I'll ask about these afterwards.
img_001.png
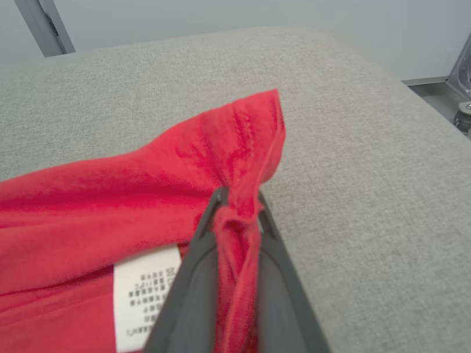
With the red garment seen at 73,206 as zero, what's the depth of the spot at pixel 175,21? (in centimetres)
44.5 centimetres

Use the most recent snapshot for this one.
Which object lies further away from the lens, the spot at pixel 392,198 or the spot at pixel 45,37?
the spot at pixel 45,37

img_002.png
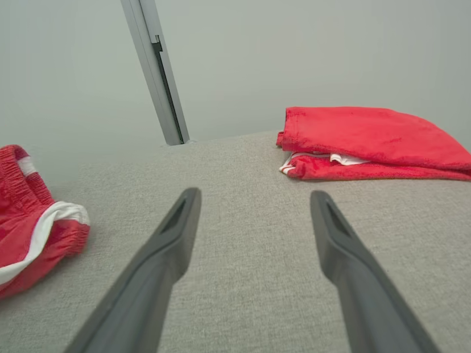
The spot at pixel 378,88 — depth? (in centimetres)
67.8 centimetres

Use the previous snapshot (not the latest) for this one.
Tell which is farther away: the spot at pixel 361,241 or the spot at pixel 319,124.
the spot at pixel 319,124

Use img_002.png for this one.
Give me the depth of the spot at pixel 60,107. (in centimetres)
70.3 centimetres

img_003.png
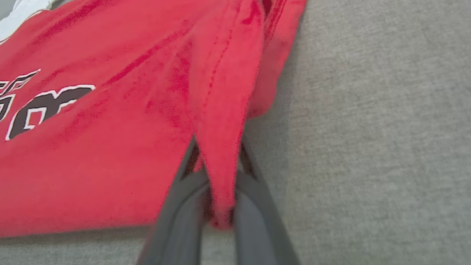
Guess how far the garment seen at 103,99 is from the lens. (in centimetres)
18.6 centimetres

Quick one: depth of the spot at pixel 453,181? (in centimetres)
11.6 centimetres

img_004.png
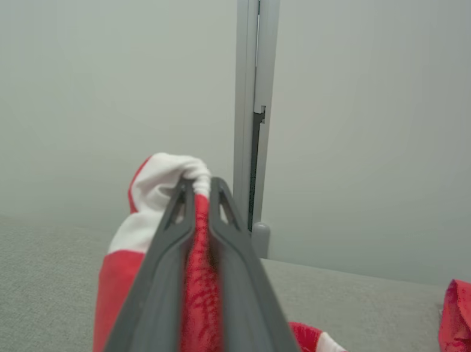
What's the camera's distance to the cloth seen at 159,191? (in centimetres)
10.0 centimetres

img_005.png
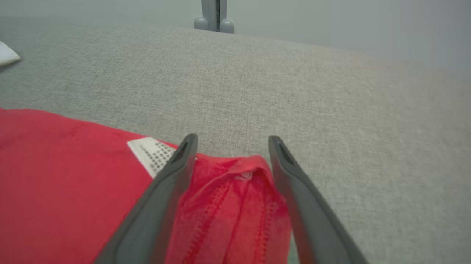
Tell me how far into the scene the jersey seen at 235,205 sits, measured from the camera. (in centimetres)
10.2 centimetres

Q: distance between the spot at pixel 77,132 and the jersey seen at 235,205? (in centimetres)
12.2 centimetres

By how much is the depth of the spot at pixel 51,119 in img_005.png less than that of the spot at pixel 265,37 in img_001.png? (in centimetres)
20.0 centimetres

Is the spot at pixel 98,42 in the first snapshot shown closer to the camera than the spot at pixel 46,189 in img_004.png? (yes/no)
yes

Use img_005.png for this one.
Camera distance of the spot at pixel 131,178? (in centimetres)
11.0 centimetres

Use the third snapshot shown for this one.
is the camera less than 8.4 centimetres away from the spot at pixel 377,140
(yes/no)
no

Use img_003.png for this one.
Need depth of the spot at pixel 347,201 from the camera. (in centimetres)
12.4 centimetres

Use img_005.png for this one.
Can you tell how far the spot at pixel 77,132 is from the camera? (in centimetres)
12.6 centimetres

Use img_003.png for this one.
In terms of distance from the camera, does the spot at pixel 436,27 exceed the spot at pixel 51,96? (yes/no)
no

